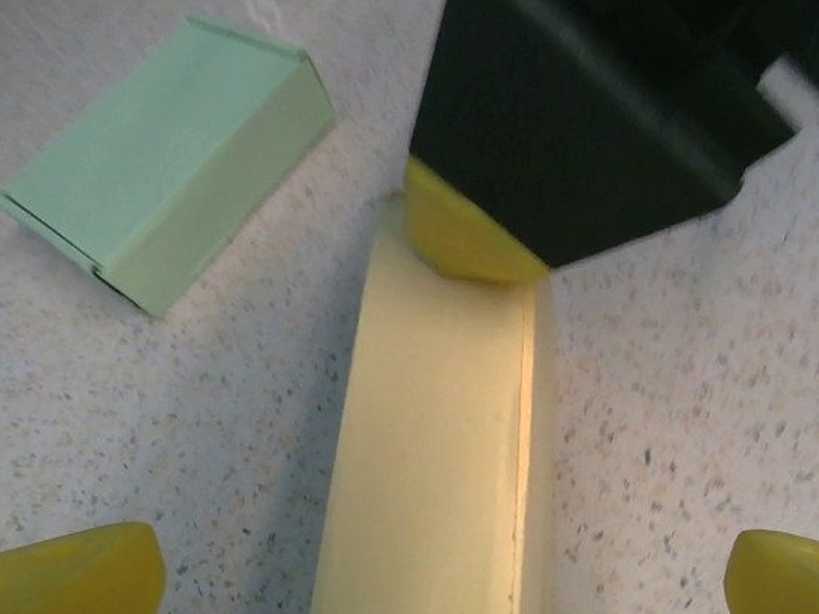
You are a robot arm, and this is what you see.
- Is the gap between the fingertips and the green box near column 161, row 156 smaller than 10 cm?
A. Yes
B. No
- B
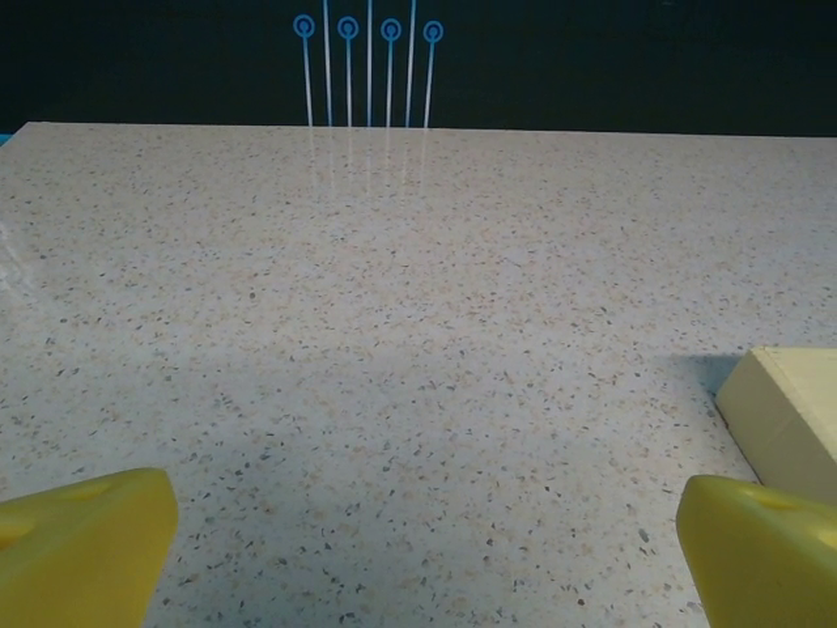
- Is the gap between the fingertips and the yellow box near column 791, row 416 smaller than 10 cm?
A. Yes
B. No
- B
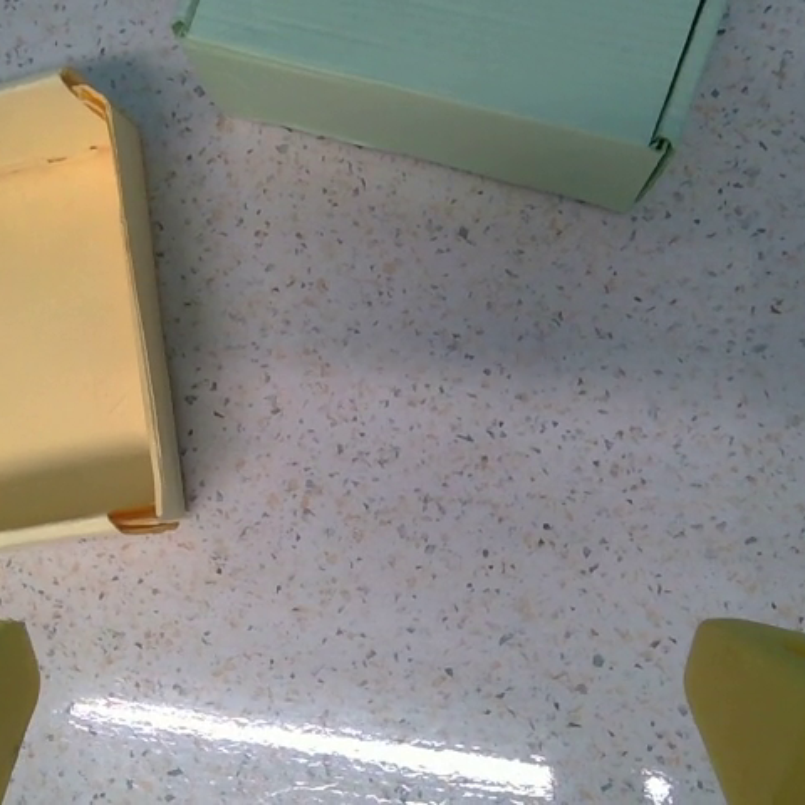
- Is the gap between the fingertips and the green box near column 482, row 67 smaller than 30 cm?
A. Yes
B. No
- A
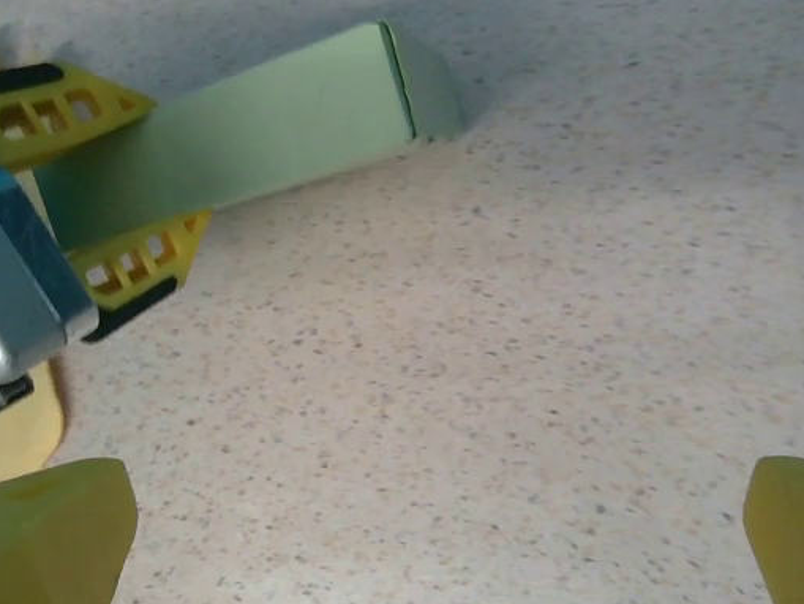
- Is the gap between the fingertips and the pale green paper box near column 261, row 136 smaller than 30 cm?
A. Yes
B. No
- A
